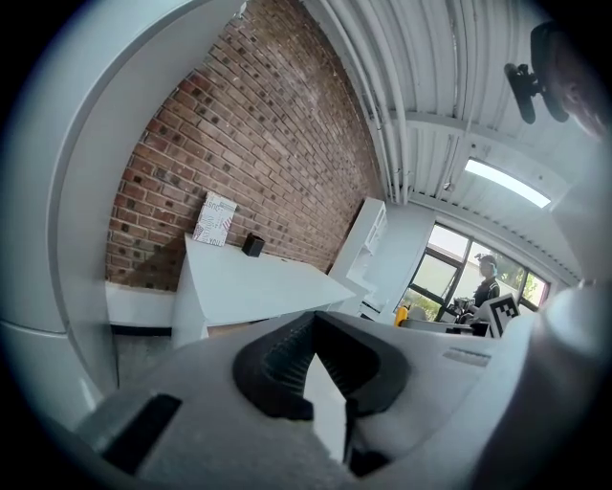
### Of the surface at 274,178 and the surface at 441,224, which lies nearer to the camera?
the surface at 274,178

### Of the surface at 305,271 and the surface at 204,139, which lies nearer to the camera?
the surface at 204,139

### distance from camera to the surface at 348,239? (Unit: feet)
6.5 ft

